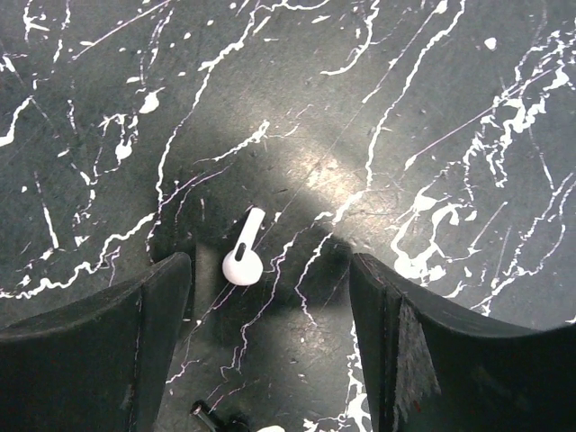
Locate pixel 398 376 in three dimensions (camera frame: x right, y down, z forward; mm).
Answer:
(28, 40, 90)

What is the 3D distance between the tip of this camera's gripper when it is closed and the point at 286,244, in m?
0.012

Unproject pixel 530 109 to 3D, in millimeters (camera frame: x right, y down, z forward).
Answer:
(109, -49, 158)

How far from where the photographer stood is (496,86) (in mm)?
155

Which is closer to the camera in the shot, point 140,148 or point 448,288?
point 140,148

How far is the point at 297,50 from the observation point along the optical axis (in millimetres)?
145

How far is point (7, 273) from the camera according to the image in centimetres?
14.8

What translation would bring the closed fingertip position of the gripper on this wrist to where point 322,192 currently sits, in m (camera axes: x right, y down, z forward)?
(0.023, -0.029, 0.005)

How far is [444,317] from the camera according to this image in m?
0.077

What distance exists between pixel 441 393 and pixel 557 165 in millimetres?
148

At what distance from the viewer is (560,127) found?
0.160 metres

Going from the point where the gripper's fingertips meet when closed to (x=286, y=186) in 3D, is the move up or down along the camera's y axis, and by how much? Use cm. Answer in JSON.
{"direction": "up", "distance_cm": 3.1}

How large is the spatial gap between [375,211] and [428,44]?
0.074 metres

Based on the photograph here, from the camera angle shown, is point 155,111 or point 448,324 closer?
point 448,324

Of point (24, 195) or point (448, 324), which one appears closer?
point (448, 324)

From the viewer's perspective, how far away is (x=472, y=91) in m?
0.154

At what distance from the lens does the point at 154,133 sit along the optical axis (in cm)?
14.5

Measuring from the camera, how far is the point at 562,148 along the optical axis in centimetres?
16.2

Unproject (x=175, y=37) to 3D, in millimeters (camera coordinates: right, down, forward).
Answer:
(-45, -73, 140)

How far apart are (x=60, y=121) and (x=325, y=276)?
0.419ft

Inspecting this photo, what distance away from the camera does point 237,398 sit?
0.541 feet

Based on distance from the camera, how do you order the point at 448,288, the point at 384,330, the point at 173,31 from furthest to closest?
1. the point at 448,288
2. the point at 173,31
3. the point at 384,330

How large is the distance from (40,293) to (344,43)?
167 millimetres

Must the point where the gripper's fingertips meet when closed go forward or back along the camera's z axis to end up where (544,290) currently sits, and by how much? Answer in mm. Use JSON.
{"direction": "forward", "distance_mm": 22}

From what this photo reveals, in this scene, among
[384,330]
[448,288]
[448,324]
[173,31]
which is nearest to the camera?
[448,324]

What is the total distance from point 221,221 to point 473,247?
11.7 centimetres

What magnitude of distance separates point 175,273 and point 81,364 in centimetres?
6.0
